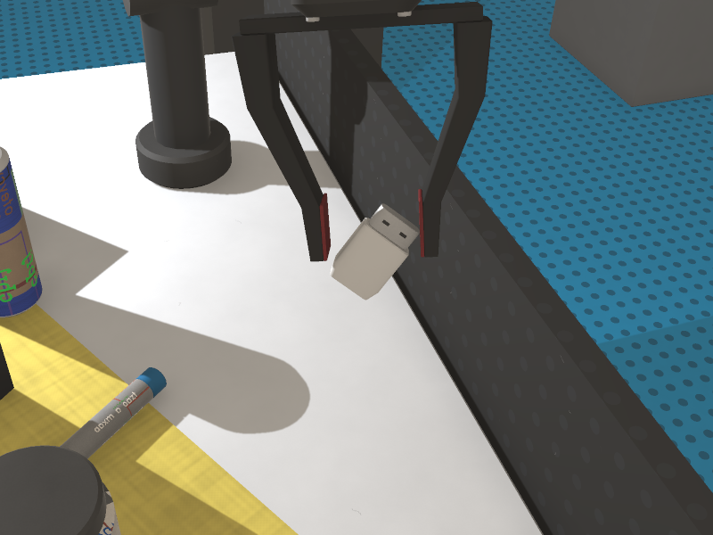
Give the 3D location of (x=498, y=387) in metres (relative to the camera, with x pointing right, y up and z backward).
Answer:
(0.098, -0.083, -0.606)

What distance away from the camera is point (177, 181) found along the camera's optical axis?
2.716ft

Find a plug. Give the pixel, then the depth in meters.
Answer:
[373,252], 0.373 meters

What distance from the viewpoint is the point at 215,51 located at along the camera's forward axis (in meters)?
2.328

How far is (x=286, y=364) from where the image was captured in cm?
66.6

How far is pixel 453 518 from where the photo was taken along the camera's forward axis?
0.566 m

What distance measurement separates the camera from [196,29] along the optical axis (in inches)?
30.21

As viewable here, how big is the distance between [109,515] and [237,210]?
1.390 feet

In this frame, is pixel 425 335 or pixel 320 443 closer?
pixel 320 443

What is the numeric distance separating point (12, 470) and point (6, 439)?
19.1 centimetres

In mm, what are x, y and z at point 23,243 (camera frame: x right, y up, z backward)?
(-251, 18, -665)

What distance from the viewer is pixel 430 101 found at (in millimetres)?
2681

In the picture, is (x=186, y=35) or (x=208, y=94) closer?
(x=186, y=35)

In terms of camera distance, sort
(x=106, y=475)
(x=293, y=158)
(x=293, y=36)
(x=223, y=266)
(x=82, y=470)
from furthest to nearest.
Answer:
1. (x=293, y=36)
2. (x=223, y=266)
3. (x=106, y=475)
4. (x=82, y=470)
5. (x=293, y=158)

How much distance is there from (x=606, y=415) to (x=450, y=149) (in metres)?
0.204

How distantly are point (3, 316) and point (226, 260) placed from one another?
184mm

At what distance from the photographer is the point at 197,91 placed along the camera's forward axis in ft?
2.624

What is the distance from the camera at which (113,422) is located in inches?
23.47
